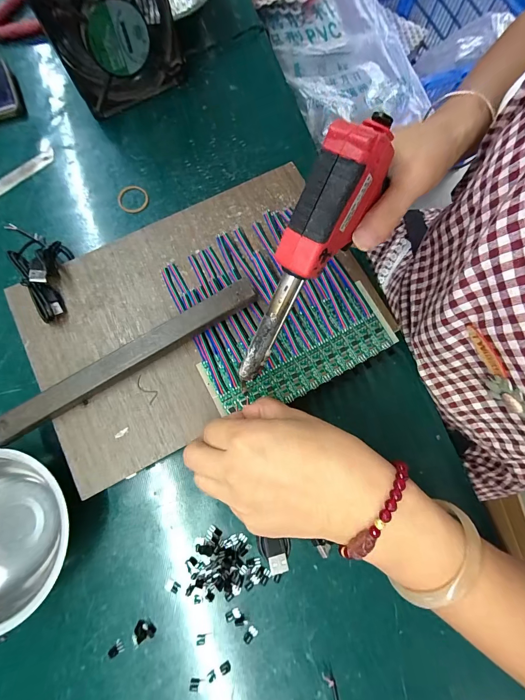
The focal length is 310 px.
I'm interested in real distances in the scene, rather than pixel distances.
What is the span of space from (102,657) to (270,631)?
0.136m

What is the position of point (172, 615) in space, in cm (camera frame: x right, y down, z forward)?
(-7.4, 21.8, 25.4)

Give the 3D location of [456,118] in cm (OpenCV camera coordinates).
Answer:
(13.9, -16.6, 22.2)

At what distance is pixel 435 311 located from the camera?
241 millimetres

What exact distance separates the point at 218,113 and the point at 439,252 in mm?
298

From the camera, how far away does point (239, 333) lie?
27.2 centimetres

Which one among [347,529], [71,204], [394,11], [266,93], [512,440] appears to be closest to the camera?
[347,529]

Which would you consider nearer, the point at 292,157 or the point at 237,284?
the point at 237,284

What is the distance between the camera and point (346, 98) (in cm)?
74.0

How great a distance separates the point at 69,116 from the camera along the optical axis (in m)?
0.365

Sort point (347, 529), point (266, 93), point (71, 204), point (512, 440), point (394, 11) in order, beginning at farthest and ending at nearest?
1. point (394, 11)
2. point (266, 93)
3. point (71, 204)
4. point (512, 440)
5. point (347, 529)

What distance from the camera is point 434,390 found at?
0.907 feet

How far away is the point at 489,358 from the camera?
20.9 centimetres

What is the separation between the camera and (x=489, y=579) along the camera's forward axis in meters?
0.165

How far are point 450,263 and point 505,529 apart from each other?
0.392 m

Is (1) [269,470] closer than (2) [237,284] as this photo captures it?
Yes

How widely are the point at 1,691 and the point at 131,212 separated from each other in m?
0.435

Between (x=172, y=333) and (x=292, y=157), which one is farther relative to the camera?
(x=292, y=157)

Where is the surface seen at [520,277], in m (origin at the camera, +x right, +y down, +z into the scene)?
(0.143, -0.040, 0.172)

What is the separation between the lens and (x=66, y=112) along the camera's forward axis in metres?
0.365

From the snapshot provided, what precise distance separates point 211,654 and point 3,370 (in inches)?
12.27

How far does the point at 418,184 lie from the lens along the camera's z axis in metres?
0.196

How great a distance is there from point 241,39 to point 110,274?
353 mm
